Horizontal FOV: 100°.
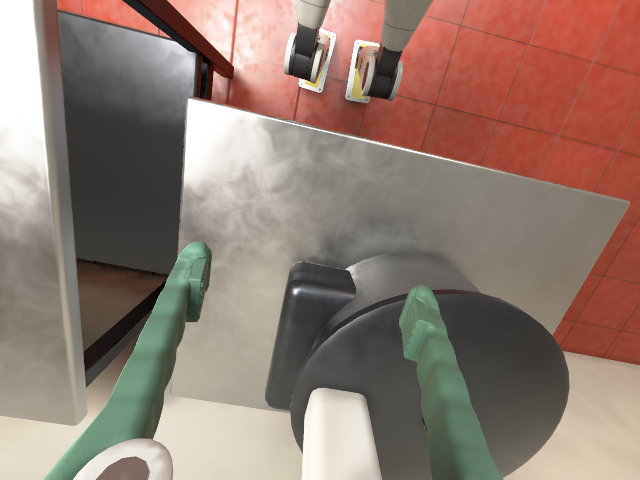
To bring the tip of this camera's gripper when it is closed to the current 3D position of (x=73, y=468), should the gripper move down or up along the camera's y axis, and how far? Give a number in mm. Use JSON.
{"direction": "down", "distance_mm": 17}

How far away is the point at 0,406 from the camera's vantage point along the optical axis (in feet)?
1.78

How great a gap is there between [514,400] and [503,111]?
122.4 cm

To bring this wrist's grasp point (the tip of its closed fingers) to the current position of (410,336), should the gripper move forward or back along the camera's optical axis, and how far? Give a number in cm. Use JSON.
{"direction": "back", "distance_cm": 3.2}

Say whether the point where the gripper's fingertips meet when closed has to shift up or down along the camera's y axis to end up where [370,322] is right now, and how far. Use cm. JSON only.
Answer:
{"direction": "down", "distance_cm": 9.9}

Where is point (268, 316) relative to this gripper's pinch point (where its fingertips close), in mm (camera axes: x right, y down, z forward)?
(-127, 168, 517)

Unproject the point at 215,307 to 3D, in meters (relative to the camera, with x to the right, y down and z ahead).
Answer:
(-0.266, 0.172, 0.681)

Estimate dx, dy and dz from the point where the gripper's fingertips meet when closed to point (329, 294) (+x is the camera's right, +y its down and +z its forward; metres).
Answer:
(0.025, 0.077, 0.348)

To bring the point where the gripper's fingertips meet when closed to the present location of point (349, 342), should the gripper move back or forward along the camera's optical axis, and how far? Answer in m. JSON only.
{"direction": "forward", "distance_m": 0.254}

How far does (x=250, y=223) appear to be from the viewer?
0.61m

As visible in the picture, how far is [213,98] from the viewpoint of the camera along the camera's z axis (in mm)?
1172

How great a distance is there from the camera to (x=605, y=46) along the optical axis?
1.12 metres

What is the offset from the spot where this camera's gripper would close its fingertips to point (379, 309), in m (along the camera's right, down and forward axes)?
(0.098, 0.078, 0.239)

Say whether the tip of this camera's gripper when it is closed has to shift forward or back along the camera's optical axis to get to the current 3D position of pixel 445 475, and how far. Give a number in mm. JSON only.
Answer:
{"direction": "back", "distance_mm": 96}

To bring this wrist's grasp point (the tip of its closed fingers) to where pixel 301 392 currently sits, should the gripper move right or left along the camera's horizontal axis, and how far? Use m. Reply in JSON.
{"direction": "left", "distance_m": 0.026}

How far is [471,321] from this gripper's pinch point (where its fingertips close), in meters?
0.36

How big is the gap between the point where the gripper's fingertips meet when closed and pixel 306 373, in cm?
33.7

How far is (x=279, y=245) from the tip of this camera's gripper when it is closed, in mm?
464

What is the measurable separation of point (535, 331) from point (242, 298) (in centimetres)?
59.2

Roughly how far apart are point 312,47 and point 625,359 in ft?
8.11
